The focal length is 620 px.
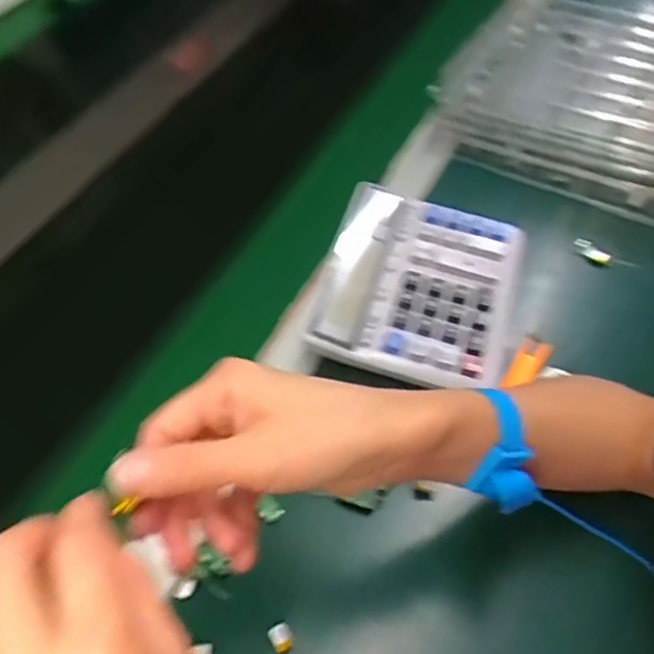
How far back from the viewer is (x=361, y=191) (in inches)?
22.91

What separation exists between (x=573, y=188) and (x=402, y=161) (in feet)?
0.63

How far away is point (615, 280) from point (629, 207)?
98mm

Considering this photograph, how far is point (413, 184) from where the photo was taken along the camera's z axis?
0.71 meters

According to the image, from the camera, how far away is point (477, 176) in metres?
0.66

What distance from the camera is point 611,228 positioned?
1.979ft

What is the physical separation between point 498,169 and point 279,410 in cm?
47.1

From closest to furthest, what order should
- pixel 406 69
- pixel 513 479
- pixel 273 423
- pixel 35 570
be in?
1. pixel 35 570
2. pixel 273 423
3. pixel 513 479
4. pixel 406 69

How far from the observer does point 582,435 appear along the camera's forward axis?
0.38 m

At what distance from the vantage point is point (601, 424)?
372 millimetres

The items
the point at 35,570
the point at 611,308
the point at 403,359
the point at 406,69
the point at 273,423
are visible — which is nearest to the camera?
the point at 35,570

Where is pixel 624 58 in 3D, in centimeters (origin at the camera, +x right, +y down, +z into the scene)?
(30.2, -27.3, 62.7)

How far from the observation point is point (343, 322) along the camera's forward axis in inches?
19.37

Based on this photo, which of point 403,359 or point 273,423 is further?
point 403,359

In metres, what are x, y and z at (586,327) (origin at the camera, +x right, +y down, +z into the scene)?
(0.221, 0.000, 0.527)

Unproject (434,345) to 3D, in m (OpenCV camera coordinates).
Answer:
(0.083, 0.014, 0.480)

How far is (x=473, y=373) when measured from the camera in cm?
47.2

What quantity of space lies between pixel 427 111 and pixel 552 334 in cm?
27.4

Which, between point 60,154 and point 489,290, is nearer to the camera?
point 489,290

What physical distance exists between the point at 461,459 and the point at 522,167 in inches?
16.17

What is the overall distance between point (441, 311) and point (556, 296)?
11.3 centimetres

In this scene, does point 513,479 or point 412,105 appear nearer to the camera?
point 513,479

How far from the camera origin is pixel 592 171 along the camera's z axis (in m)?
0.59
